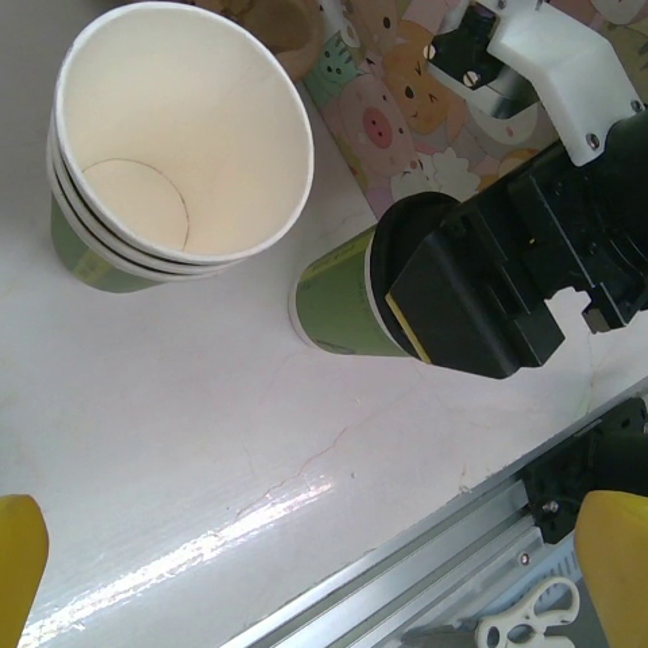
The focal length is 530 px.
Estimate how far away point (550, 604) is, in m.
0.44
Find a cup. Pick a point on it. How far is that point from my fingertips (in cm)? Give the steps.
Where the fingertips would meet: at (309, 521), depth ≈ 9.4 cm
Cup: at (184, 134), depth ≈ 23.9 cm
Ahead = object depth - fingertip depth = 23.9 - 9.4 = 14.5 cm
Right of the fingertips ≈ -5.4 cm
Down from the fingertips ≈ -12.0 cm
Straight-line distance = √(ahead² + right² + down²) = √(14.5² + (-5.4)² + (-12.0)²) = 19.6 cm
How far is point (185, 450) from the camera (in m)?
0.30
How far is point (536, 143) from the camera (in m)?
0.26
